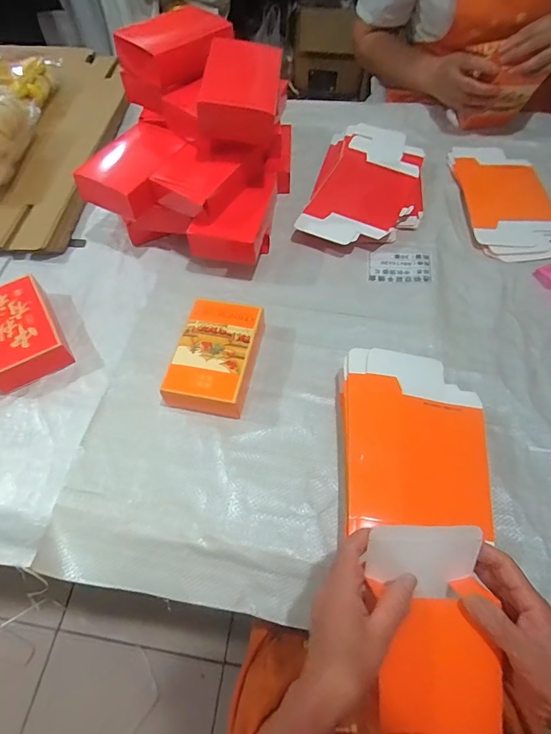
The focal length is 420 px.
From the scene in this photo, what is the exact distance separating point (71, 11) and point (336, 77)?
1316 millimetres

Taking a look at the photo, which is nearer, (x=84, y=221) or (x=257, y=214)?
(x=257, y=214)

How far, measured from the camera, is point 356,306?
25.62 inches

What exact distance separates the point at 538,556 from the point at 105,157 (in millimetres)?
776

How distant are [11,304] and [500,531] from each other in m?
0.70

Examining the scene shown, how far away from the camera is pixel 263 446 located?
533 millimetres

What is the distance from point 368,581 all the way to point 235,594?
6.73 inches

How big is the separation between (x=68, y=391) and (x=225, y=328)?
235mm

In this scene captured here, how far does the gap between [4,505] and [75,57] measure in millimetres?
1068

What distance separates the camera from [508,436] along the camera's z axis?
545 millimetres

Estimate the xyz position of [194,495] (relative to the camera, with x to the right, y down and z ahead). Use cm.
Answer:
(-9.7, 15.3, 50.2)

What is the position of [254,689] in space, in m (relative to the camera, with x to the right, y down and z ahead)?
(-0.026, 0.397, 0.515)

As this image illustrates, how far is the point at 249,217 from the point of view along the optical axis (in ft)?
2.03

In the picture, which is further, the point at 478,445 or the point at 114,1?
the point at 114,1

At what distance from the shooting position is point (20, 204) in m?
0.75

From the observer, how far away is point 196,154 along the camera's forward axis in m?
0.64

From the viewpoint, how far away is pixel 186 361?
0.54 metres

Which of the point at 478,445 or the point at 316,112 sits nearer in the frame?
the point at 478,445

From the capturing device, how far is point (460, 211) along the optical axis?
0.76m

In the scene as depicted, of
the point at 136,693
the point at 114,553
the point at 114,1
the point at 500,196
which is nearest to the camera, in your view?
the point at 114,553

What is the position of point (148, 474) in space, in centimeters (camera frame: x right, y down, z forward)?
(-15.6, 13.2, 51.7)

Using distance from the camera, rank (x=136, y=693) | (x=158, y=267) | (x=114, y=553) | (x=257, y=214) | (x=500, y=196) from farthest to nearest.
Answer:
(x=136, y=693) → (x=500, y=196) → (x=158, y=267) → (x=257, y=214) → (x=114, y=553)

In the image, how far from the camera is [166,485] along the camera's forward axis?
0.51 metres
